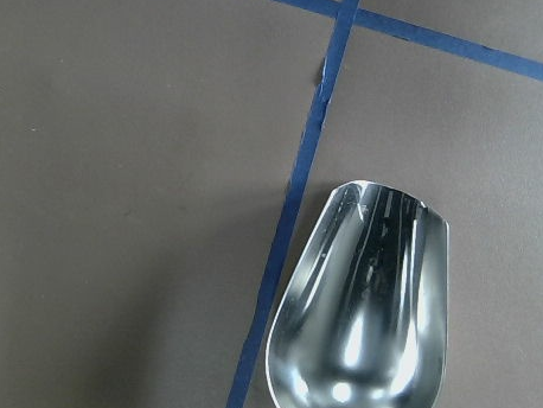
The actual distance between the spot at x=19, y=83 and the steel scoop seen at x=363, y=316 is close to 9.3 inches.
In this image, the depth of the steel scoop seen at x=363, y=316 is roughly 12.0 inches.
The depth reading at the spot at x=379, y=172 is 13.0 inches.
